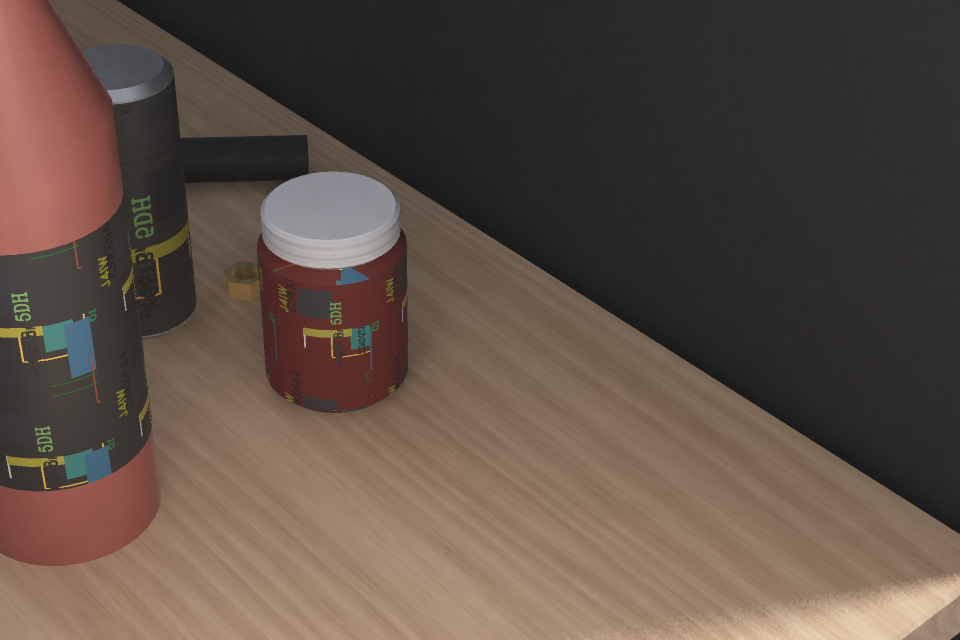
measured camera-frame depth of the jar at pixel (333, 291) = 72 cm
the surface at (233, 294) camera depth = 84 cm
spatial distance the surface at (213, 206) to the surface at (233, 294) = 9 cm
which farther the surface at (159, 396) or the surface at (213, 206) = the surface at (213, 206)
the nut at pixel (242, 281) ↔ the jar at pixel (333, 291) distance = 13 cm
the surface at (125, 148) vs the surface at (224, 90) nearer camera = the surface at (125, 148)
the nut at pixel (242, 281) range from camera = 83 cm
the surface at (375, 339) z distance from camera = 74 cm
